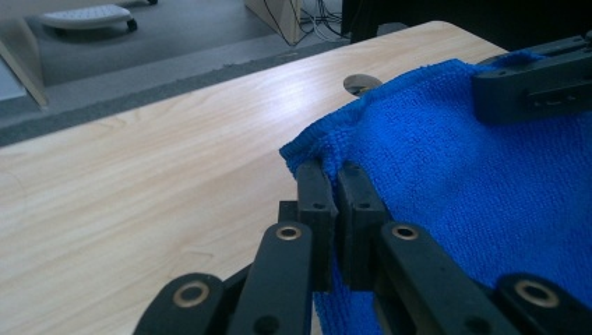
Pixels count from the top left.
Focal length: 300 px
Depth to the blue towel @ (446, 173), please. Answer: 0.119 m
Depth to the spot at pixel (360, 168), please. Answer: 0.099 m
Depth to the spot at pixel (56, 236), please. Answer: 0.213 m
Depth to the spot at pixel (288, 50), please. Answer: 1.532 m
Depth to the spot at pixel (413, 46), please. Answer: 0.429 m
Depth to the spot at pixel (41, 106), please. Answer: 1.144 m
